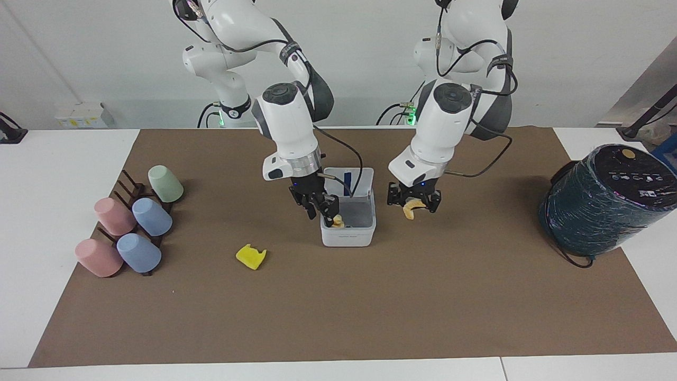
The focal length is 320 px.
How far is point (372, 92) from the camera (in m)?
1.90
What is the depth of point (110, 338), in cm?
79.7
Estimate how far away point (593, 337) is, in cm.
82.5
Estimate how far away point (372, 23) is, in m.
1.56
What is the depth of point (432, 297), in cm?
87.4
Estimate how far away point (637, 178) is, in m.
0.81
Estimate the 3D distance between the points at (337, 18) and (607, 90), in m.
1.69
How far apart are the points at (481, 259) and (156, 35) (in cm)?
170.9
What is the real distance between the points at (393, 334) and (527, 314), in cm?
36.1
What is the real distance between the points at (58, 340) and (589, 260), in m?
1.43
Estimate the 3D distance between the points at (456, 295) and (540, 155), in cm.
66.0
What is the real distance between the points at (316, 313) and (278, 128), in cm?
49.3
